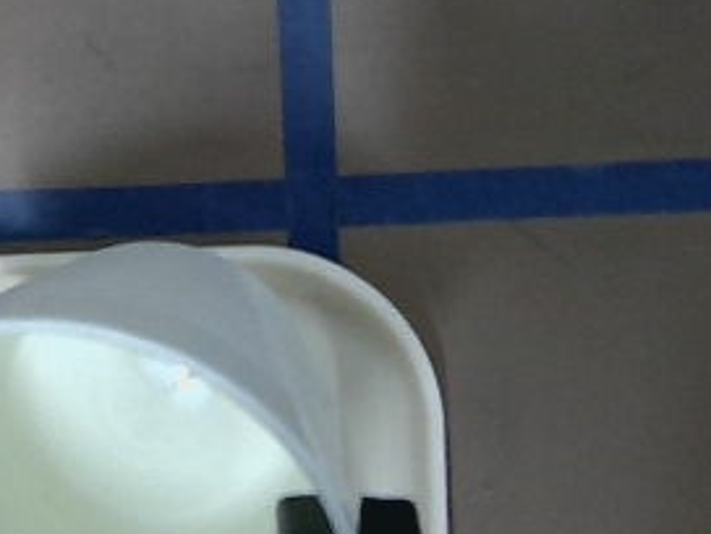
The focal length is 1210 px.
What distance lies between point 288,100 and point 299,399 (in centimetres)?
7.5

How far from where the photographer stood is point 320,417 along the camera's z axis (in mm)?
180

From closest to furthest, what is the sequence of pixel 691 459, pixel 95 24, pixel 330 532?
pixel 330 532 → pixel 95 24 → pixel 691 459

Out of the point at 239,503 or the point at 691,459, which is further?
the point at 691,459

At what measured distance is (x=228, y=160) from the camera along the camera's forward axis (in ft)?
0.756

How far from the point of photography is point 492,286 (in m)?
0.237

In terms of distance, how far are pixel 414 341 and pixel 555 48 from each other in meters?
0.061

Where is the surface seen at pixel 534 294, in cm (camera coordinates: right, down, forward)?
(3.4, 0.5, 23.7)

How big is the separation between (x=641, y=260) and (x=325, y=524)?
0.354 ft

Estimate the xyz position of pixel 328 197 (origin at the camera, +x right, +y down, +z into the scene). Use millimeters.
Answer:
(-5, -13, 233)

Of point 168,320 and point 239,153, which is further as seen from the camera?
point 239,153

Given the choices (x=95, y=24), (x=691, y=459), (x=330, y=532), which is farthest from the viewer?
(x=691, y=459)

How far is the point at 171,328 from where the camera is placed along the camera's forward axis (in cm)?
16.2

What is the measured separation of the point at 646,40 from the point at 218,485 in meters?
0.114

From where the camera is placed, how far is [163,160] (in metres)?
0.230

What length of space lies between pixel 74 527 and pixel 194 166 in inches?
2.71

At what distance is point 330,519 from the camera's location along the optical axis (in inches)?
6.02

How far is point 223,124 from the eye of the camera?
22.9 centimetres

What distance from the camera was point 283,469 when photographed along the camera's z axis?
221mm

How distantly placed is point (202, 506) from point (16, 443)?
0.117 feet

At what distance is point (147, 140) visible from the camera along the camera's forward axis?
9.03 inches

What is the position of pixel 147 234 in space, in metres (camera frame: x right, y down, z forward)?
(-0.040, -0.006, 0.233)
